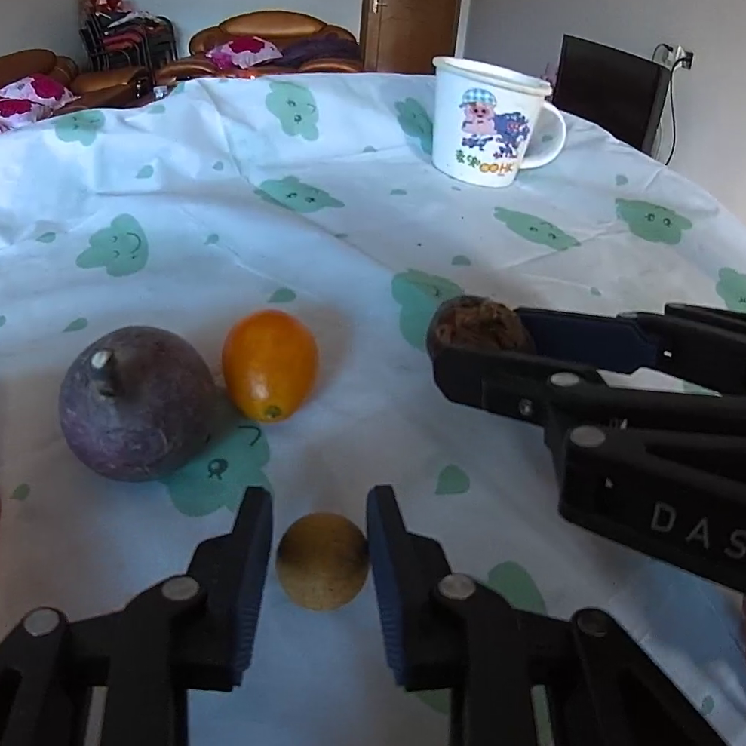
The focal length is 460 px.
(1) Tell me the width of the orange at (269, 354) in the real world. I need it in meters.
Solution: 0.032 meters
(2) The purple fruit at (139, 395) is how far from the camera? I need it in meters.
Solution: 0.119 meters
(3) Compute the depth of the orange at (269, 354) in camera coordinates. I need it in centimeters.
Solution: 15.0 centimeters
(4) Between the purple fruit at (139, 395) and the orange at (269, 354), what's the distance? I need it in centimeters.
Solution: 4.6 centimeters
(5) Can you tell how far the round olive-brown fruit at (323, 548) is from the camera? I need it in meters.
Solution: 0.112 meters
